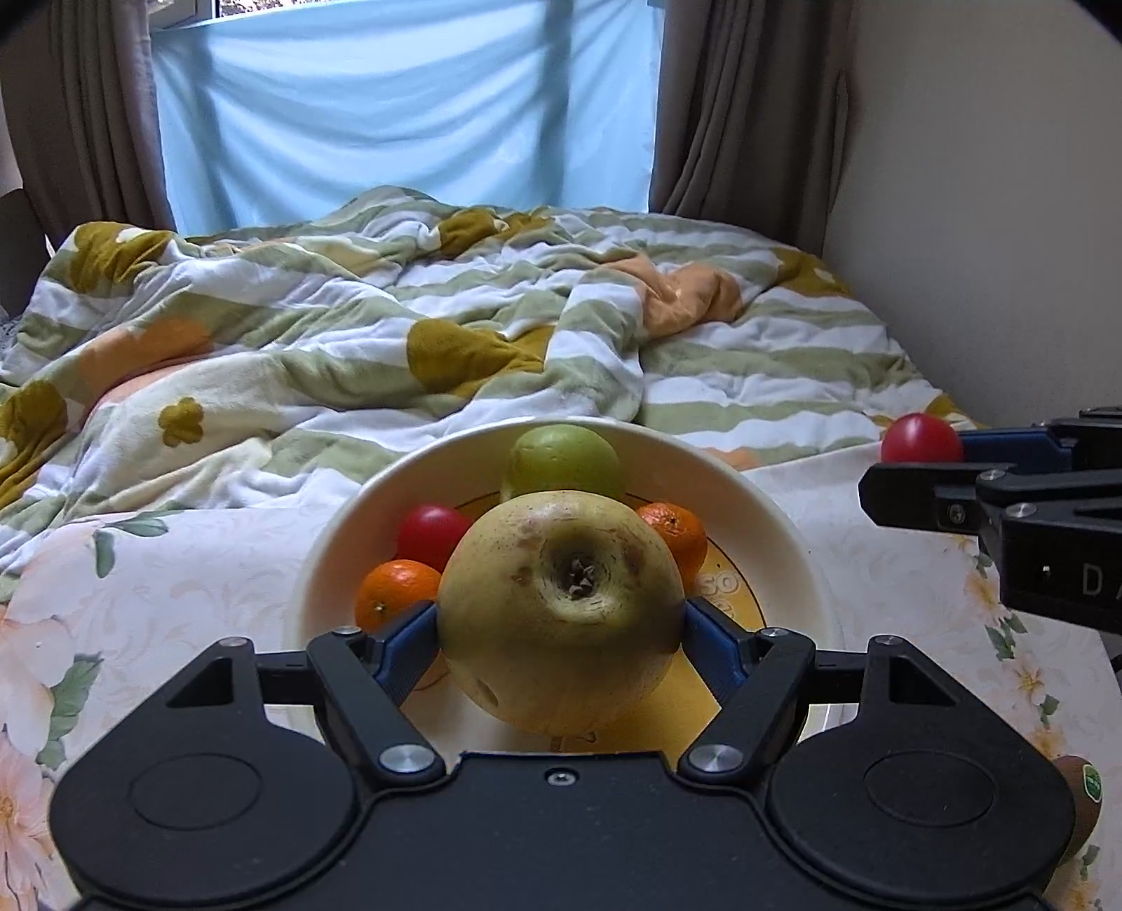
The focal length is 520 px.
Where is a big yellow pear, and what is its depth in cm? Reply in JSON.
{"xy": [562, 610], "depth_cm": 11.2}
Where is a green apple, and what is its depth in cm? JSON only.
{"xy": [565, 460], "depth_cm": 19.0}
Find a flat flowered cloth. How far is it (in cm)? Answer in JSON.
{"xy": [176, 582], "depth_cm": 19.7}
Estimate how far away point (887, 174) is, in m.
0.778
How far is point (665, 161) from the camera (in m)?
1.061
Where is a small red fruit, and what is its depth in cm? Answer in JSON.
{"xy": [432, 530], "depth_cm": 19.1}
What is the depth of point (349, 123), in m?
0.970
